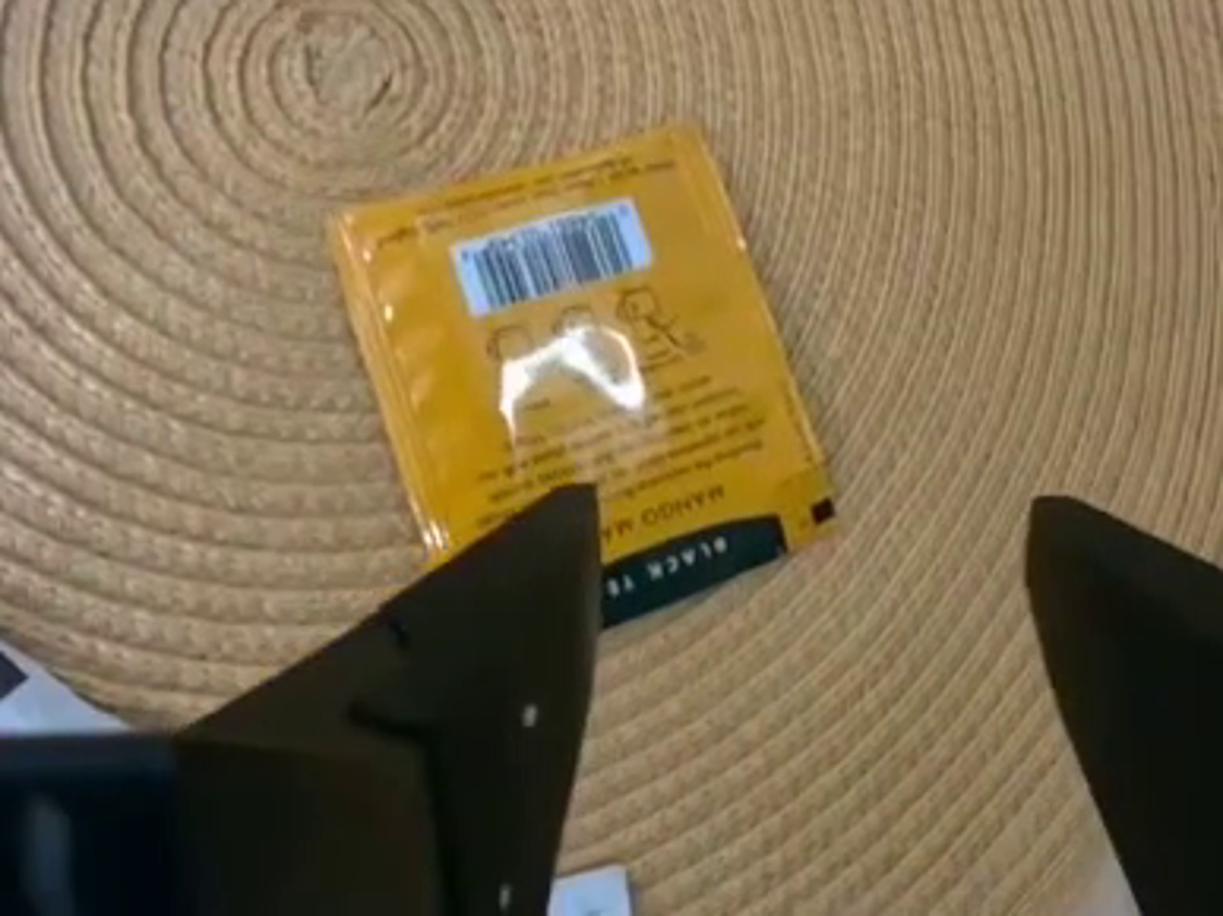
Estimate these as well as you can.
Q1. Please work out how wide the yellow tea packet is. (Unit: mm) No need to be exact. Tell me briefly.
A1. About 66 millimeters.

